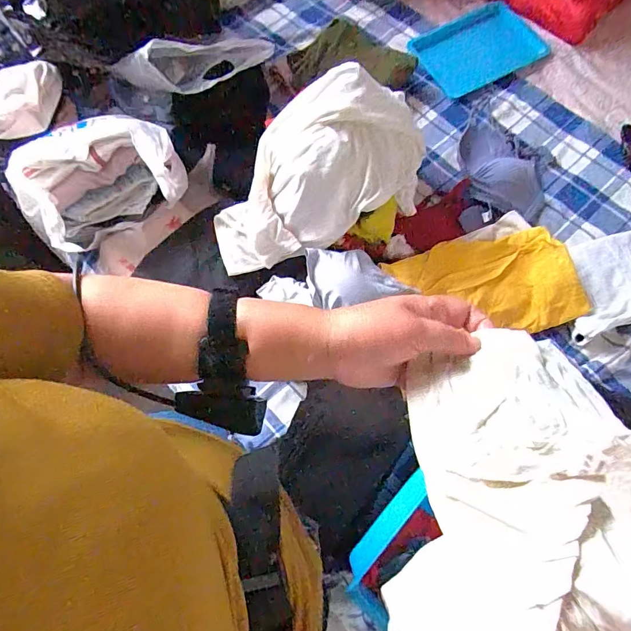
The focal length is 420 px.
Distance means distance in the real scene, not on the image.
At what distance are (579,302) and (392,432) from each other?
392 mm

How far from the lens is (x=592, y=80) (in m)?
0.980

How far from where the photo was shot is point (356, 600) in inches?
24.30

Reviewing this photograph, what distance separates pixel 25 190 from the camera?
0.687 m

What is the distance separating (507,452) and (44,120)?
99.2 cm

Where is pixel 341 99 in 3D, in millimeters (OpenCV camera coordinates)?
(38, -321, 635)

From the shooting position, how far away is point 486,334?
12.20 inches

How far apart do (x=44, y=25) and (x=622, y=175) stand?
3.727 ft

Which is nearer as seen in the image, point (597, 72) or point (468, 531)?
point (468, 531)

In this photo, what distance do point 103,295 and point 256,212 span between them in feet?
1.502

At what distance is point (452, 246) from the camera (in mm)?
756

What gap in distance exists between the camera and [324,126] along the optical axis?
2.082ft

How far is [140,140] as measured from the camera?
26.90 inches

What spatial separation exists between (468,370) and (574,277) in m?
0.536

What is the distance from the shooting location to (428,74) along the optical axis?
970mm

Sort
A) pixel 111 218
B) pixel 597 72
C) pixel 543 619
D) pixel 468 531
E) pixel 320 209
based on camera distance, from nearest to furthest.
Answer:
1. pixel 543 619
2. pixel 468 531
3. pixel 320 209
4. pixel 111 218
5. pixel 597 72

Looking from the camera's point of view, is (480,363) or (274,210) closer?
(480,363)

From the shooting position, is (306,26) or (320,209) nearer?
(320,209)

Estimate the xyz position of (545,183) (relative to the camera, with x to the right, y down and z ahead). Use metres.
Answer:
(0.464, -0.266, 0.865)

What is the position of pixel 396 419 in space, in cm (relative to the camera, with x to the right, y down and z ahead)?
(12.5, 16.2, 66.0)

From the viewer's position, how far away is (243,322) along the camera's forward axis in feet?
1.031

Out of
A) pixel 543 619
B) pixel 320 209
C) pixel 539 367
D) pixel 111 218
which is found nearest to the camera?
pixel 543 619

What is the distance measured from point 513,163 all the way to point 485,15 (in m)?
0.440
